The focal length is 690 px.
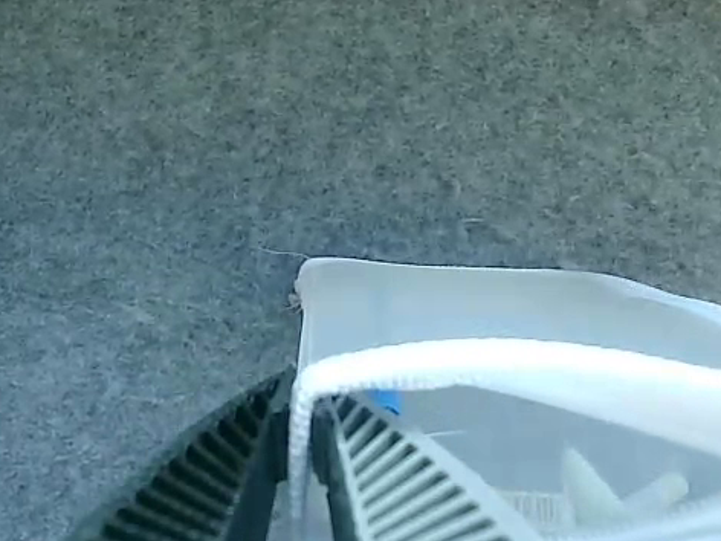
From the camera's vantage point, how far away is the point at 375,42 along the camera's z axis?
0.964 feet

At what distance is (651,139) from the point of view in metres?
0.298

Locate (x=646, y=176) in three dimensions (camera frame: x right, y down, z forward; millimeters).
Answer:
(117, -38, 295)

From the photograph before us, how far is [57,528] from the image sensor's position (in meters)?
0.249

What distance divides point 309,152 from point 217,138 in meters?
0.038

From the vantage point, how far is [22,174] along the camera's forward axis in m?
0.270

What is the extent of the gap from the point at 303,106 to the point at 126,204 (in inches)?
3.24

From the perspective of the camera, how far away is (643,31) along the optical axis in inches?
12.05

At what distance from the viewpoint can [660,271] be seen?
0.945 ft

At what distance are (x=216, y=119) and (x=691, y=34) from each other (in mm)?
204

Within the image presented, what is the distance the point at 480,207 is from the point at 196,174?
0.116 meters

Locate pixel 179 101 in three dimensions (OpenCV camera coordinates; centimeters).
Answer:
(-7.4, -6.9, 28.1)

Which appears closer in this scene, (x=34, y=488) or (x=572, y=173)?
(x=34, y=488)

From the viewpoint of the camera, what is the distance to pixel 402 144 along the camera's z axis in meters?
0.288

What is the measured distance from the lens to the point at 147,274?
0.880 feet

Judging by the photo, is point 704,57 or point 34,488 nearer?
point 34,488

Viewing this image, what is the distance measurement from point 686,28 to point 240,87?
0.191 metres

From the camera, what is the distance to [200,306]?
10.56 inches

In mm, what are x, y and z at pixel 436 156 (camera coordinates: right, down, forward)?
(31, -47, 288)

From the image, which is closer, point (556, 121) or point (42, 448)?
point (42, 448)

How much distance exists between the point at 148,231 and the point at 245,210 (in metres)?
0.039
